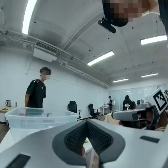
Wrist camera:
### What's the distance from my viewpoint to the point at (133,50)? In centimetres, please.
249.2

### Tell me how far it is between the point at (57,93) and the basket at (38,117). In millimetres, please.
2635

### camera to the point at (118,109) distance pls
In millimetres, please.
4546

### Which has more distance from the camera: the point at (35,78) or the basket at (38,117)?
point at (35,78)

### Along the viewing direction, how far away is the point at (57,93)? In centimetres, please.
277.0

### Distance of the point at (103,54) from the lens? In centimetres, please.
209.9

